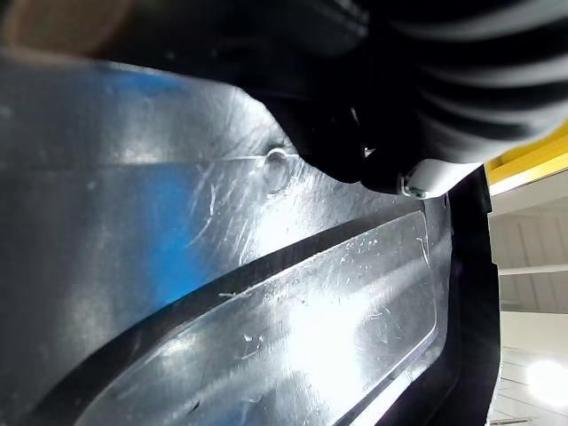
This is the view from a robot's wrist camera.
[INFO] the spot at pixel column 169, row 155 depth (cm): 9.0
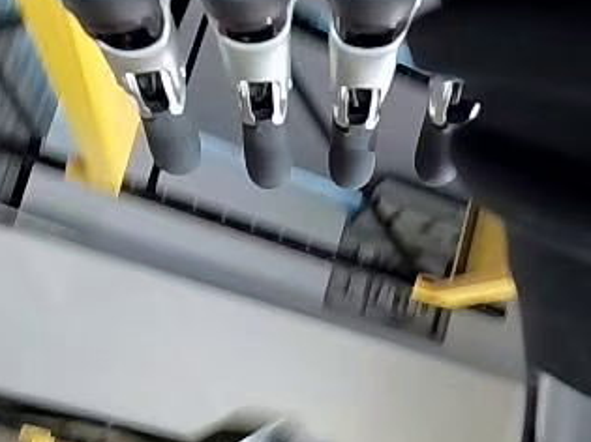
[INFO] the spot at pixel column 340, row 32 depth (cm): 15.2
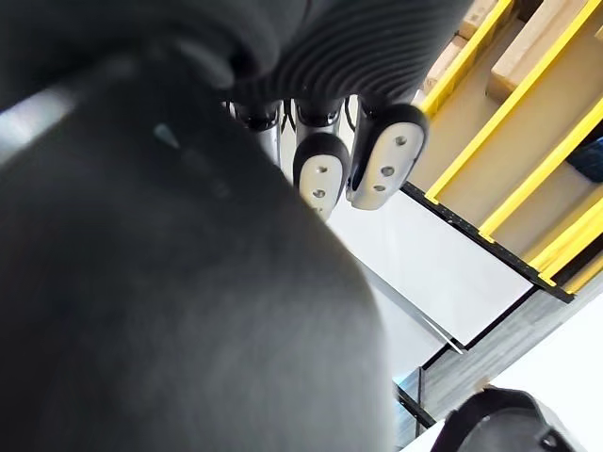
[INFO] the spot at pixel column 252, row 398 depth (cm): 4.4
